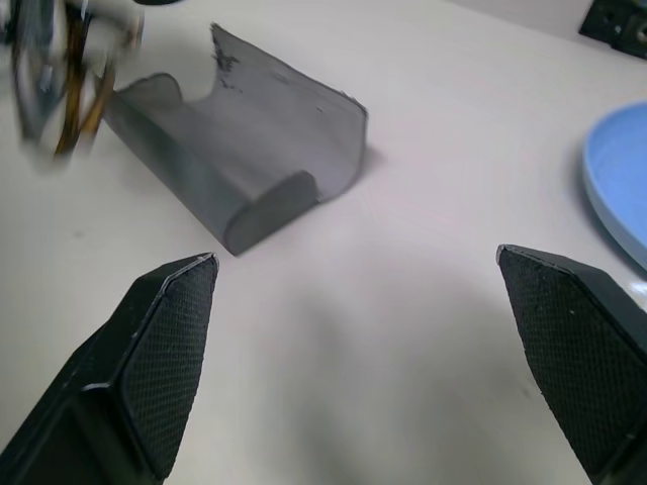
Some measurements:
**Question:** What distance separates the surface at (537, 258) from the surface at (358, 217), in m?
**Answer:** 0.143 m

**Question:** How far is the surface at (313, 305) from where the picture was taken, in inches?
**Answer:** 7.2 in

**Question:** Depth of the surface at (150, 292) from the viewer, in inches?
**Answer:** 2.8 in

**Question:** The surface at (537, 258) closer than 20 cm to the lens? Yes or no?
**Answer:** yes

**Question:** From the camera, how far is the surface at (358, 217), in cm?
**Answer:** 22.5 cm

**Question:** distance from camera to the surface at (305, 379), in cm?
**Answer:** 15.8 cm

